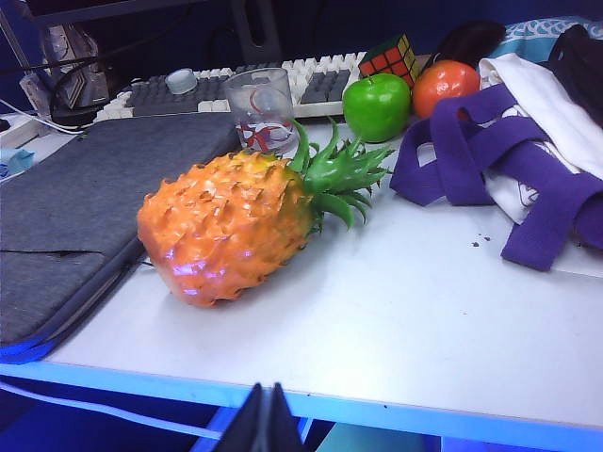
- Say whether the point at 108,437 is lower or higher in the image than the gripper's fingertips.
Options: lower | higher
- lower
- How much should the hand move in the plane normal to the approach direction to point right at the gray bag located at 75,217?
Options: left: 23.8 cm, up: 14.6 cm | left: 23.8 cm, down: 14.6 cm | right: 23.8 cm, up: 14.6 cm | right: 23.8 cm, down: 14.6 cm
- left: 23.8 cm, down: 14.6 cm
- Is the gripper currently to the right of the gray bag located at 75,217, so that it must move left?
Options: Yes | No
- Yes
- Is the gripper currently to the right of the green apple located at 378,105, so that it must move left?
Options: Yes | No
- No
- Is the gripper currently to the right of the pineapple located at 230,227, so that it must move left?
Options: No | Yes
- Yes
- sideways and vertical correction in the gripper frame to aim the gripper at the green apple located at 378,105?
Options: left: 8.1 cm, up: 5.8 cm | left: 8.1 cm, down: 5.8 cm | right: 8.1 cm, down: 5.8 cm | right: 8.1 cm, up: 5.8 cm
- right: 8.1 cm, down: 5.8 cm
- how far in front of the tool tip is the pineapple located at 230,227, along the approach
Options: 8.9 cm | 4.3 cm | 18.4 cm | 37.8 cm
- 18.4 cm
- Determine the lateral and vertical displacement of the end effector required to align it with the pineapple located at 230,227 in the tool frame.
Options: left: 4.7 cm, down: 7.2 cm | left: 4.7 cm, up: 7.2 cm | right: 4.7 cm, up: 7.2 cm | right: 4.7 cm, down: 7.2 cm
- left: 4.7 cm, down: 7.2 cm
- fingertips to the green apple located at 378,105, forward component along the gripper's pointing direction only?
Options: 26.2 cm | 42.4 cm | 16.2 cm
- 42.4 cm
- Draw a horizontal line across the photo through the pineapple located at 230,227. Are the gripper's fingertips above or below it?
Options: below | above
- below
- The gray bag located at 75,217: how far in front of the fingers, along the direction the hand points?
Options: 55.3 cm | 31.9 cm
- 31.9 cm
